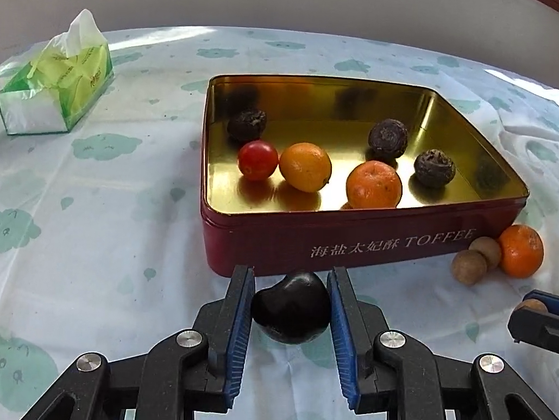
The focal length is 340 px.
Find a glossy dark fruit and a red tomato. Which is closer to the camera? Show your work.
Glossy dark fruit: pixel (291, 312), depth ≈ 10.7 cm
Red tomato: pixel (258, 157), depth ≈ 24.2 cm
Depths: 10.7 < 24.2
Answer: glossy dark fruit
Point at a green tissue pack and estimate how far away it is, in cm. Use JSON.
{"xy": [47, 96], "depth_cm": 25.5}
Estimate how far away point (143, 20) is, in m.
0.64
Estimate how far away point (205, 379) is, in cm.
6.9
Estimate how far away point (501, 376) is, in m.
0.06
